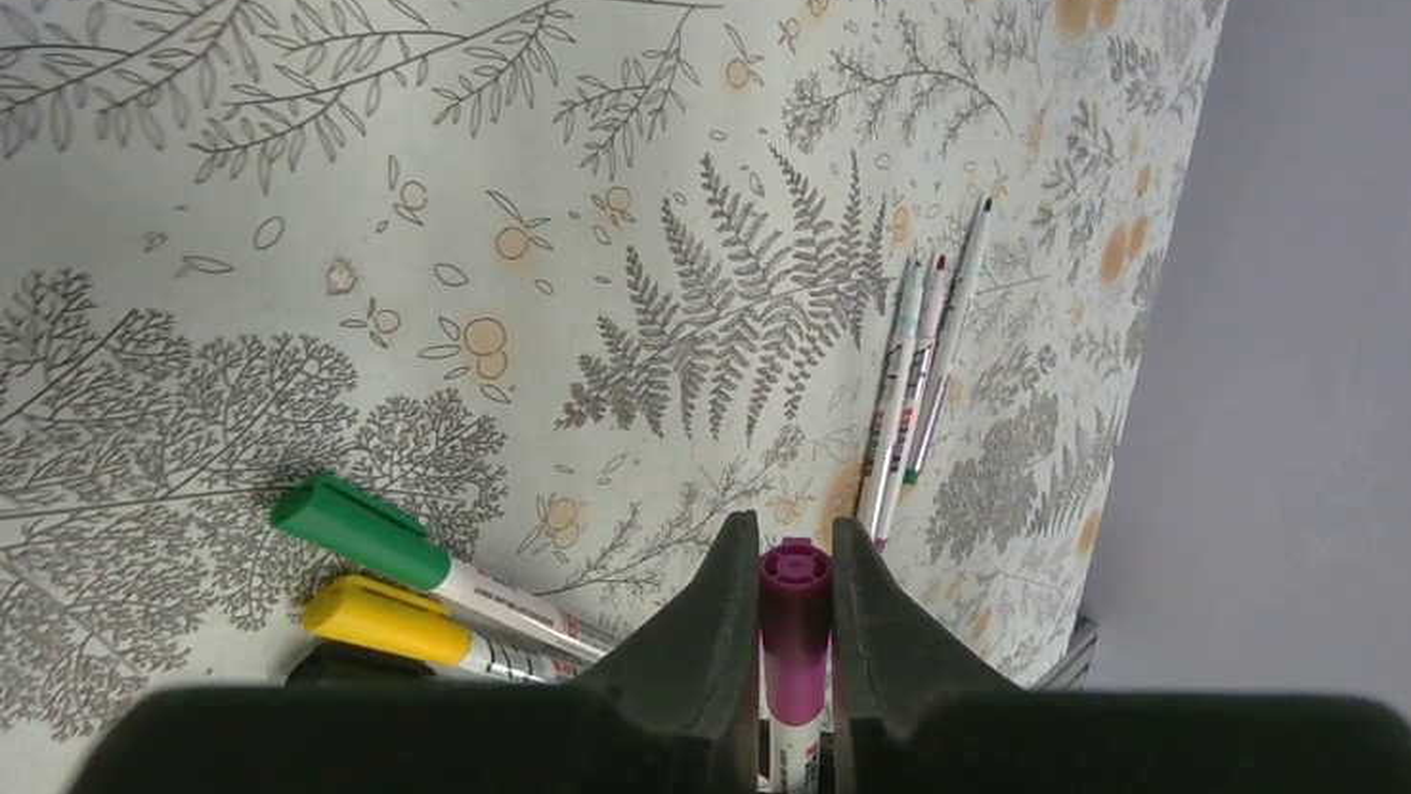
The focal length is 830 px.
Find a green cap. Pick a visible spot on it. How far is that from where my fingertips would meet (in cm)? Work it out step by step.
Where the fingertips would meet: at (803, 528), depth ≈ 14.9 cm
Green cap: at (324, 511), depth ≈ 17.5 cm
Forward = object depth - fingertip depth = 17.5 - 14.9 = 2.6 cm
Right of the fingertips ≈ -10.3 cm
Down from the fingertips ≈ 0.0 cm
Straight-line distance = √(forward² + right² + down²) = √(2.6² + (-10.3)² + 0.0²) = 10.6 cm
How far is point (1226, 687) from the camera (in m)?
0.696
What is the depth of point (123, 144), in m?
0.140
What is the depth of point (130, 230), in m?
0.145
